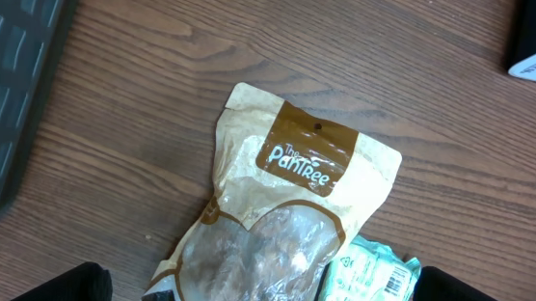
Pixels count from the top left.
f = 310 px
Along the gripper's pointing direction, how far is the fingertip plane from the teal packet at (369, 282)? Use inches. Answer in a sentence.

The remaining forward travel before the fingers are even with the teal packet at (369, 282) is 5.1in.

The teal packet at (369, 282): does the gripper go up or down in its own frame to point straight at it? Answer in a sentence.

To aim directly at the teal packet at (369, 282), the end effector must shift, in its own frame, down.

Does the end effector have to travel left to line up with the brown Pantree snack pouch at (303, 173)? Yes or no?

No.

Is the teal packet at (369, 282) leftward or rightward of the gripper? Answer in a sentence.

With the gripper as reference, the teal packet at (369, 282) sits to the right.

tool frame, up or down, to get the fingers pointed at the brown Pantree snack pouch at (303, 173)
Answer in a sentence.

In the gripper's frame, the vertical direction toward the brown Pantree snack pouch at (303, 173) is down.

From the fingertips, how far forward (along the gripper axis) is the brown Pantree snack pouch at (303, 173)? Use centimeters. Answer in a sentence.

The fingertips would draw level with the brown Pantree snack pouch at (303, 173) after a forward move of 15.6cm.

